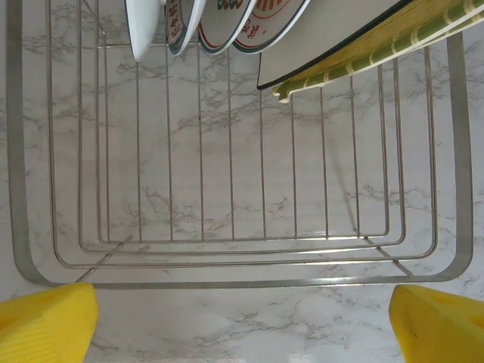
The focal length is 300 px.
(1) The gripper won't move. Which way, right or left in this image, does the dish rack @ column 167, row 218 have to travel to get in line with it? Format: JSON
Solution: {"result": "right"}
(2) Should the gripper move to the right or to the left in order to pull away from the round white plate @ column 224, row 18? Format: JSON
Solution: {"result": "right"}
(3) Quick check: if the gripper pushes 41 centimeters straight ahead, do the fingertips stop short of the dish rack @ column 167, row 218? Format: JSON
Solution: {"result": false}
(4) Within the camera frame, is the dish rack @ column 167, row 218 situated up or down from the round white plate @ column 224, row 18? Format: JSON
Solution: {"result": "down"}
